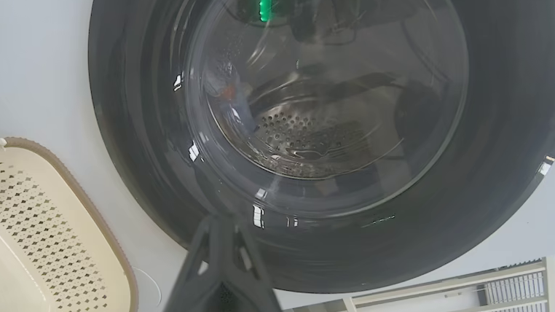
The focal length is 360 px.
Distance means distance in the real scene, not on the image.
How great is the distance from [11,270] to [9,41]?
1.001 ft

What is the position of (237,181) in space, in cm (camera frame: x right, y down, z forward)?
(-5.5, 3.5, 45.7)

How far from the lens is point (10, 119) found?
0.43 metres

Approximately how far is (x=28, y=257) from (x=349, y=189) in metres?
0.45

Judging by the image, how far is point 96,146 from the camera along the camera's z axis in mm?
437

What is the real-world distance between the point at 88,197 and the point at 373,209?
14.34 inches

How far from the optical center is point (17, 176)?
412 mm

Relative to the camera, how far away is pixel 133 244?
49.9cm

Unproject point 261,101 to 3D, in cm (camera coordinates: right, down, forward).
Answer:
(-2.2, -6.2, 42.1)

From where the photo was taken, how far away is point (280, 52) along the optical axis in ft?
1.29

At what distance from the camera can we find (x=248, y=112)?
42.8 cm

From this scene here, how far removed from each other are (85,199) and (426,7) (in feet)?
1.48

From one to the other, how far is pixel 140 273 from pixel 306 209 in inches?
11.19

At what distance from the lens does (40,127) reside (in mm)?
432

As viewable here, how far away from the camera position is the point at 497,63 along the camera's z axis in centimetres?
35.2

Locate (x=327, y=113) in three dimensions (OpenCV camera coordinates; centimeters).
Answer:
(5.4, -4.7, 41.8)

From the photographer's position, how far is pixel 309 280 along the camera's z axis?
1.462ft

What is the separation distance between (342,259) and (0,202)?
453mm

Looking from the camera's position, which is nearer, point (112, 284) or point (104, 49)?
point (104, 49)
